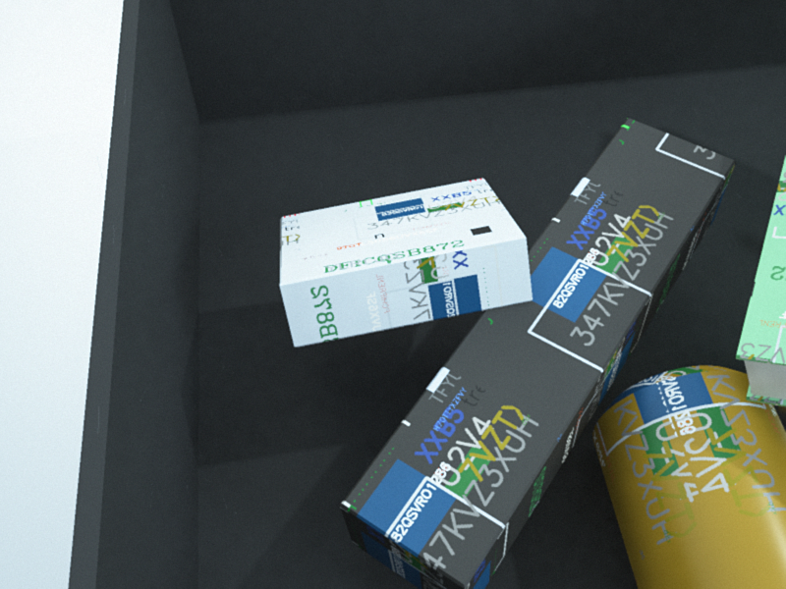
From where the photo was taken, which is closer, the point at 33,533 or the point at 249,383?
the point at 33,533

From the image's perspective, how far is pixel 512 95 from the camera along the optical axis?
46.8cm

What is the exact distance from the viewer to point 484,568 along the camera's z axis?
26.6 centimetres

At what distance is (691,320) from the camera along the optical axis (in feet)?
1.238

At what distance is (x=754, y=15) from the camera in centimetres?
45.3

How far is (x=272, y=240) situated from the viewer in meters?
0.409

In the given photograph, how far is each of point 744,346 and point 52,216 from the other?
1.054 ft

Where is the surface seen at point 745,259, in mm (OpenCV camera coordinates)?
(161, -16, 397)

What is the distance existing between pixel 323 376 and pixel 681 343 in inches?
6.02

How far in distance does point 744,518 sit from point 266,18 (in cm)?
30.3

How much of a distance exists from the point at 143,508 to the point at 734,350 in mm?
250

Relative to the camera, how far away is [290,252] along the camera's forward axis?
0.313 meters

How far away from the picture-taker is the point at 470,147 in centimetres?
44.4

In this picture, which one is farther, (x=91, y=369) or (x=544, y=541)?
(x=544, y=541)

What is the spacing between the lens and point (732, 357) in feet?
1.199

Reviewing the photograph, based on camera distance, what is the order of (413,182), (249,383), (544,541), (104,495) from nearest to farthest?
1. (104,495)
2. (544,541)
3. (249,383)
4. (413,182)

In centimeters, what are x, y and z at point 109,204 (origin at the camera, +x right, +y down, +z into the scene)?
(-8.6, -2.7, 26.4)
